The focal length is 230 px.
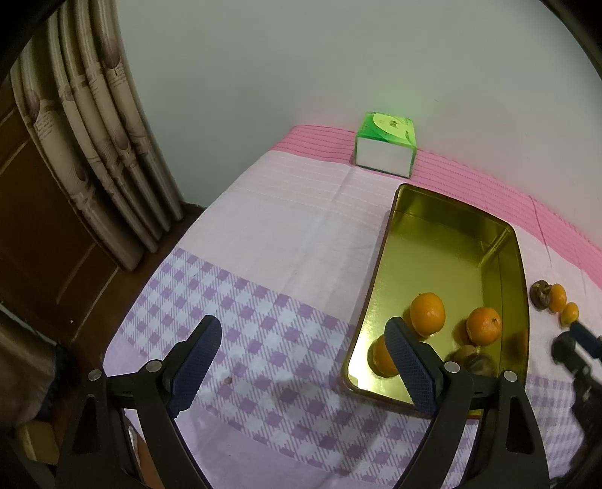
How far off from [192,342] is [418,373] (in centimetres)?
9.0

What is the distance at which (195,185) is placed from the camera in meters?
0.849

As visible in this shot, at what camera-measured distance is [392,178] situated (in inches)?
13.21

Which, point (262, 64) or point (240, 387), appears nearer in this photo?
point (240, 387)

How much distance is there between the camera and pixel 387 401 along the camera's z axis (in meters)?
0.126

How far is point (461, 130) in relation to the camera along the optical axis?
31.8cm

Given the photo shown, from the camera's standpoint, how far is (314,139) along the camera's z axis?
41.9cm

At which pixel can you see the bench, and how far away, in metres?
[271, 233], 0.277 metres

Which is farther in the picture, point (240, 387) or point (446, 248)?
point (446, 248)

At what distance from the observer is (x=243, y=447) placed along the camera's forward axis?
0.470 feet

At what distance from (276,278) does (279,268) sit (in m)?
0.012

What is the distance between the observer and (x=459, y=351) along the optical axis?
16.7 cm

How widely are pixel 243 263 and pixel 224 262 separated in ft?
0.077

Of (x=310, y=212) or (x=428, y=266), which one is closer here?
(x=428, y=266)

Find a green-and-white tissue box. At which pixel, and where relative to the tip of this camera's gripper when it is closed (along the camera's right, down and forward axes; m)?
(384, 145), offset (0.126, -0.201, 0.178)

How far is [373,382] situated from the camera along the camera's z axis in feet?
0.568

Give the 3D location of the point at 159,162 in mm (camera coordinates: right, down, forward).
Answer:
(-604, -393, 789)

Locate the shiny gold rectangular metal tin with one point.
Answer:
[380, 271]

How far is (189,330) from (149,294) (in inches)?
3.04

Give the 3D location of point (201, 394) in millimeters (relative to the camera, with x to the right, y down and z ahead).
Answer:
(-92, 129, 171)
